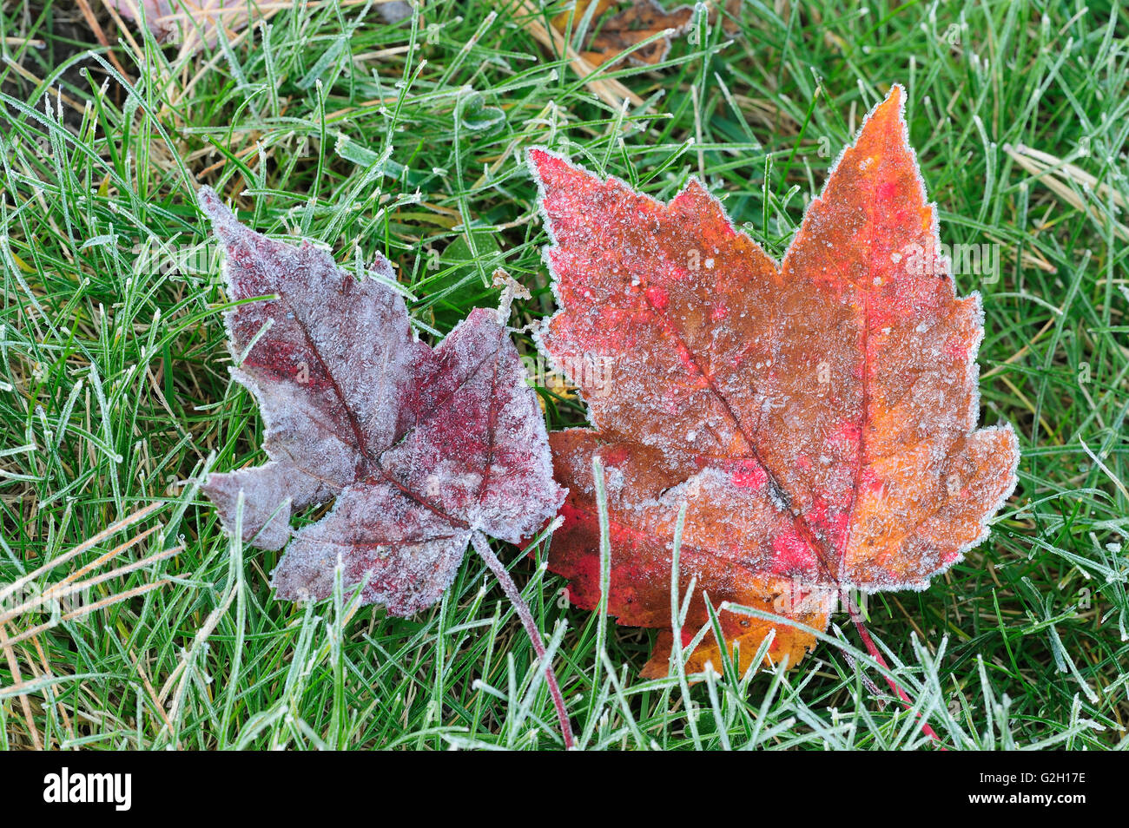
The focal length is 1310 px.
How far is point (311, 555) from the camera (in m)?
0.223
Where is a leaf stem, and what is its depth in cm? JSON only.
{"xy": [527, 626], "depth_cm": 22.9}
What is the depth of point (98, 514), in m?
0.249
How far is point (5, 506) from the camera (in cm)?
24.9
